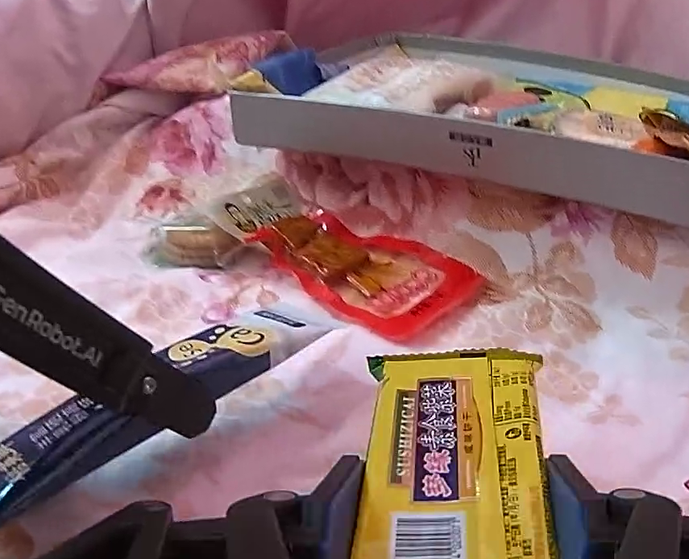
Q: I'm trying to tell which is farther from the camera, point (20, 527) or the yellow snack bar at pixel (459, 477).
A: Point (20, 527) is the farther one.
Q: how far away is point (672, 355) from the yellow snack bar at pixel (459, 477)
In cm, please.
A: Around 19.6 cm, point to point.
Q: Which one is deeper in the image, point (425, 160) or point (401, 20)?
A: That's point (401, 20).
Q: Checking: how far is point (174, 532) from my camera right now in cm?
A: Maybe 8.5 cm.
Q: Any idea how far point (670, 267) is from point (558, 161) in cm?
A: 8.7 cm
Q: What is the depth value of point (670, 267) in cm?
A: The depth is 28.7 cm.
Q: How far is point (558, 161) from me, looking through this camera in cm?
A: Maybe 28.0 cm.
